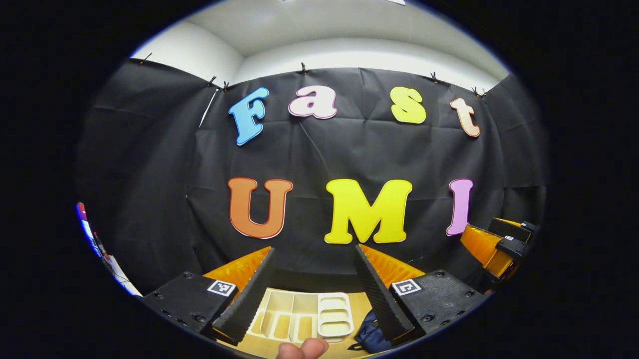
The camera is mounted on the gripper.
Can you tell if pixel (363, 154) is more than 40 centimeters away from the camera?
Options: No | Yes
Yes

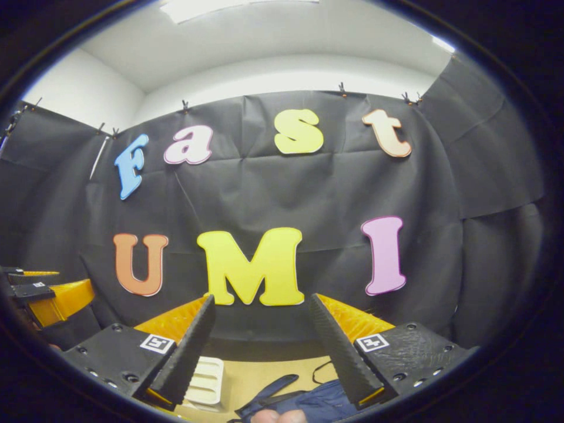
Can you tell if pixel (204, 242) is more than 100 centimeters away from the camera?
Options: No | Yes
No

